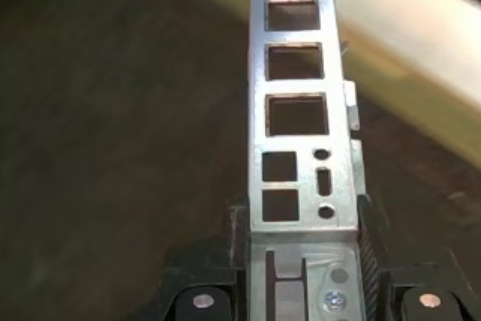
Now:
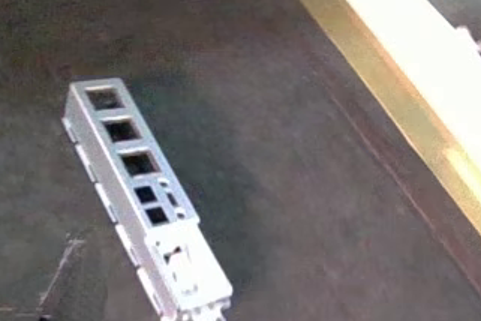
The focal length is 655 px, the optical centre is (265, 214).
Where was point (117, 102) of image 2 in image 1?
moved
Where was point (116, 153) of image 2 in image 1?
moved
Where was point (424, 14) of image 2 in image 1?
out of view
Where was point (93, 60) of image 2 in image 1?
out of view
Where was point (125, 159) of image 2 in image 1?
moved
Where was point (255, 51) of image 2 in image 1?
out of view
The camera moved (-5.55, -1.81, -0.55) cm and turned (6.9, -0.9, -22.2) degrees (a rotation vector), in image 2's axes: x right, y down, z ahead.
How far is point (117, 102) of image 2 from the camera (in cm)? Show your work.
In image 1: it moved, so can't triangulate
Estimated depth ≈ 31.9 cm
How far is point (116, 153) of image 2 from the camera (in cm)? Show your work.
In image 1: it moved, so can't triangulate
Estimated depth ≈ 29.7 cm
